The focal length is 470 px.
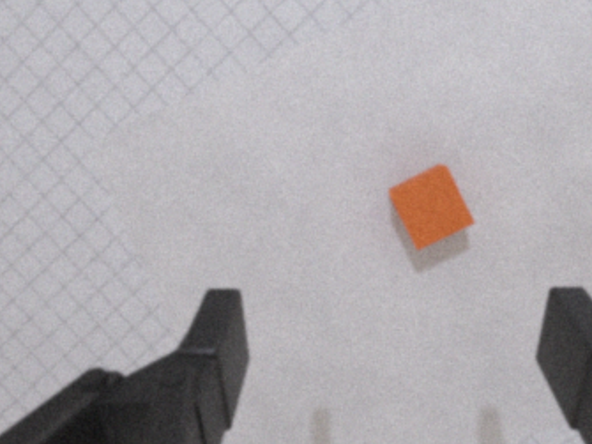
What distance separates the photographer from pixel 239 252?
0.297 meters

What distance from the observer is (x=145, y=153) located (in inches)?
11.73

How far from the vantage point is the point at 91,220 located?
0.312m

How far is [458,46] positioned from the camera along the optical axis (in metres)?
0.255

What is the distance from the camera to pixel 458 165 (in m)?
0.265

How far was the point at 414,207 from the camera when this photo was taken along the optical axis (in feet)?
0.791

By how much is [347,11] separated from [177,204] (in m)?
0.153

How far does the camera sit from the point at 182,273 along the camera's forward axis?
1.005 feet

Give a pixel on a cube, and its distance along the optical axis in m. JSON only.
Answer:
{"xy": [430, 206], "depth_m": 0.239}

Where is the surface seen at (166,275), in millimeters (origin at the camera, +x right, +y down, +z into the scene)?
(-80, 33, 308)

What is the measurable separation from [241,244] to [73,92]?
13.7cm

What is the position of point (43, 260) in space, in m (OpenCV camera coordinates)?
(-0.160, 0.024, 0.322)

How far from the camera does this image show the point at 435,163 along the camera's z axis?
267mm
